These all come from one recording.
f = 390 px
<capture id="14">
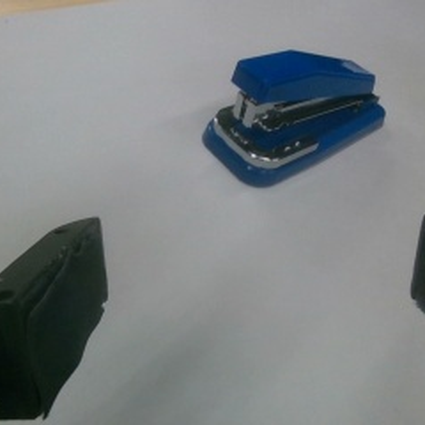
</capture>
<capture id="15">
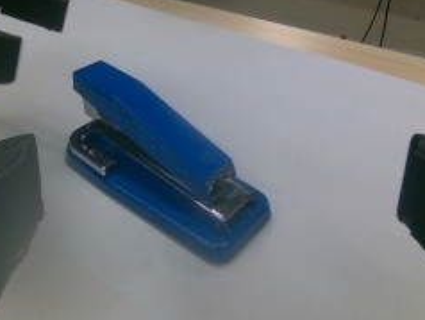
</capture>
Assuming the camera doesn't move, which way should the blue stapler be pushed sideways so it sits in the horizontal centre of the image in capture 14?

left

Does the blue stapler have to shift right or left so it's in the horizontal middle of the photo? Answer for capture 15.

right

